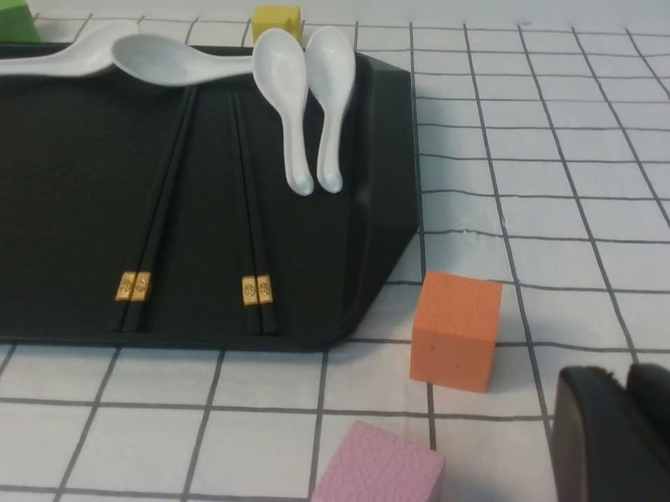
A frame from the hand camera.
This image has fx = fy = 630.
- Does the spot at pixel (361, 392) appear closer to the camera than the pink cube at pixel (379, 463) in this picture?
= No.
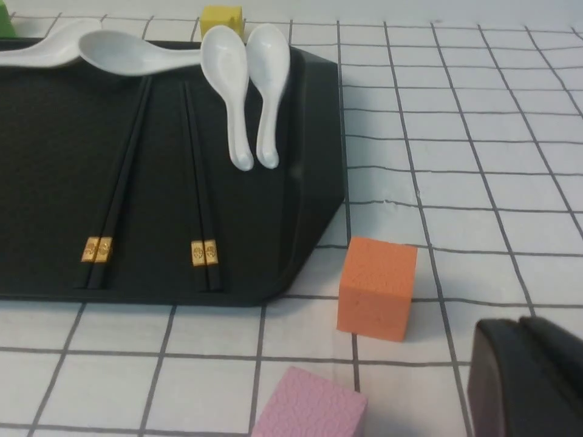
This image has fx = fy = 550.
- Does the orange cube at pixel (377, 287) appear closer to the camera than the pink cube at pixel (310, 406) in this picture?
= No.
